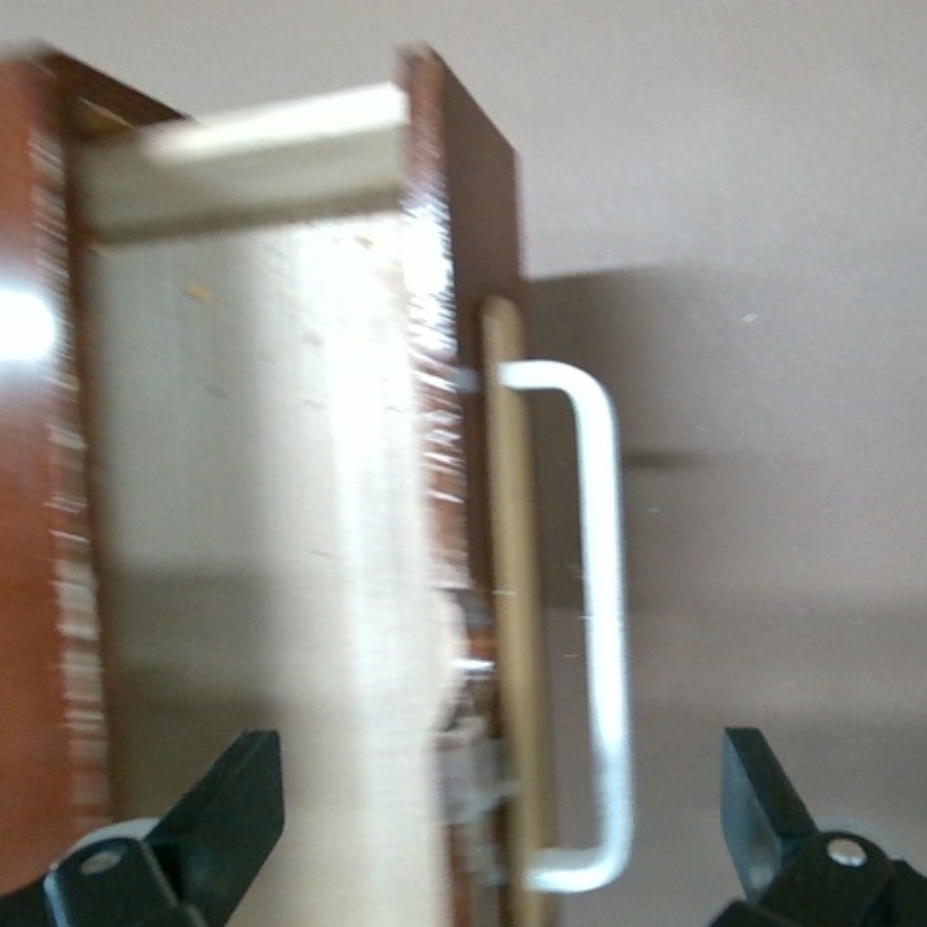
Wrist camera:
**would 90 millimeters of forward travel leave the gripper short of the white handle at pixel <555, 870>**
No

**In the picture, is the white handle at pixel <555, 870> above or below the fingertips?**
Below

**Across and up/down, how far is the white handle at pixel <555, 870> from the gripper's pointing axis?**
Right: 12 millimeters, down: 70 millimeters

